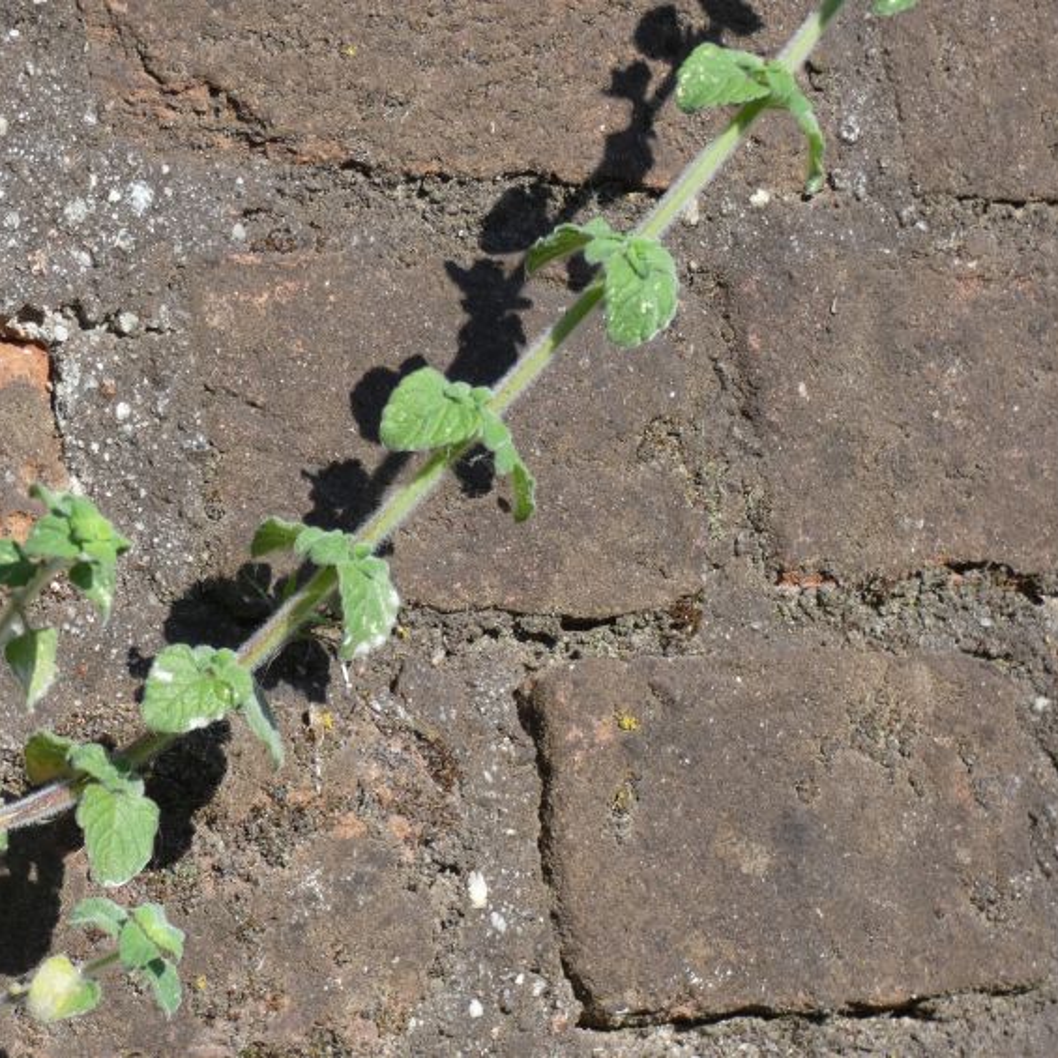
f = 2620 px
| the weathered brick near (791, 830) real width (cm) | 11.4 |
